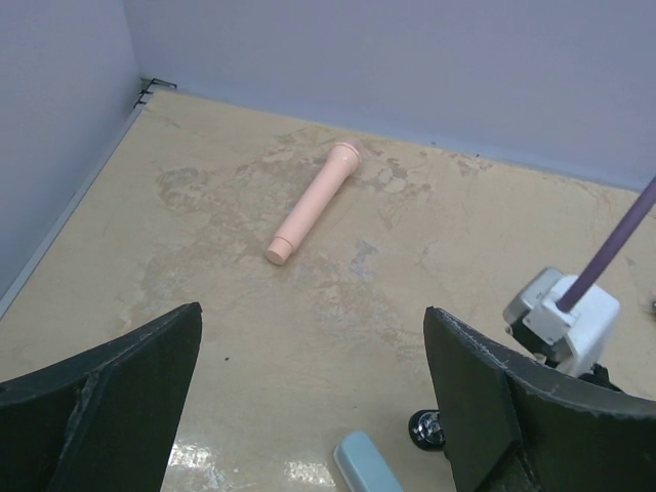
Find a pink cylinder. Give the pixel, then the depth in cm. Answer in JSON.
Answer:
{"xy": [316, 204], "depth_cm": 50.6}

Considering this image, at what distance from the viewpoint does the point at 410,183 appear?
1.997ft

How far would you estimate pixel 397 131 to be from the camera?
68.0cm

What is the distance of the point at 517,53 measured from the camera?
576 mm

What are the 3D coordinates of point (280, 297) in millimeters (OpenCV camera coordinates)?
(-61, 54, 447)

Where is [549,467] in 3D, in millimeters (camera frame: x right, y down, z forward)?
(36, 36, 65)

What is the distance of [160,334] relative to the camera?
0.365 feet

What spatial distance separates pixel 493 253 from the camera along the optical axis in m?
0.55

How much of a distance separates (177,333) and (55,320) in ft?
1.13

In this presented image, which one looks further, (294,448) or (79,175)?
(79,175)

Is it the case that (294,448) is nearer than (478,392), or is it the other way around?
(478,392)

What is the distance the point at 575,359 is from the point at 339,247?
0.33 meters

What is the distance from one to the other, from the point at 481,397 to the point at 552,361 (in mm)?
155

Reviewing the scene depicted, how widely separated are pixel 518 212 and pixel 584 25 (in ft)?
0.88

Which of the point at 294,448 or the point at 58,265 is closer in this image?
the point at 294,448

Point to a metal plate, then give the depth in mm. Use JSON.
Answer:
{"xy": [425, 428], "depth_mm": 380}

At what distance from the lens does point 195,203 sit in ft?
1.66

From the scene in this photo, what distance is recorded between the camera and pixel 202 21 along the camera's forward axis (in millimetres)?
582

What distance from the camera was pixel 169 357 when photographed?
117 mm
